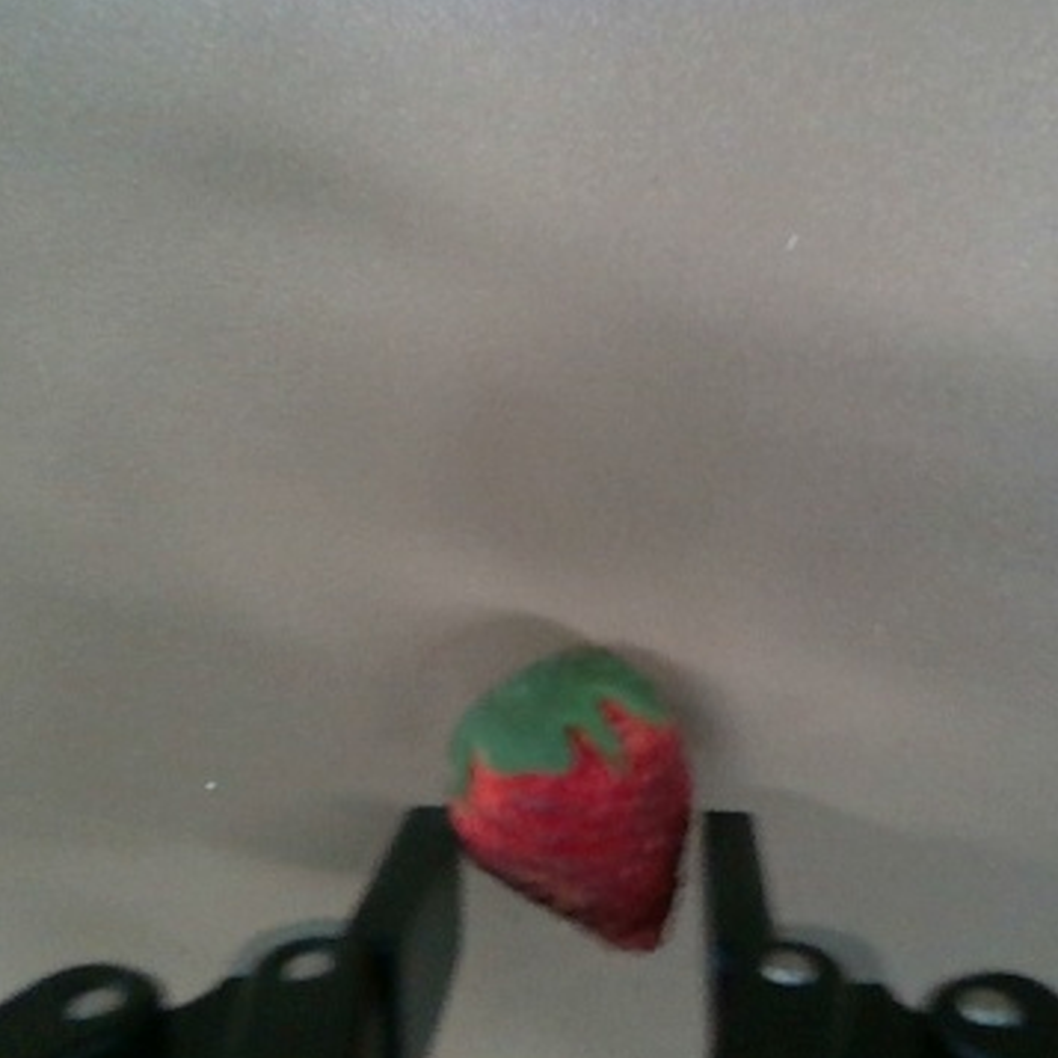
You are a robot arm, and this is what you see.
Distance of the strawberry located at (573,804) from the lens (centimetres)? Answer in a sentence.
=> Seen from the camera, the strawberry located at (573,804) lies at a depth of 14.0 cm.
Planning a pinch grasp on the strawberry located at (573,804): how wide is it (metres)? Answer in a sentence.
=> The strawberry located at (573,804) is roughly 0.033 m across.
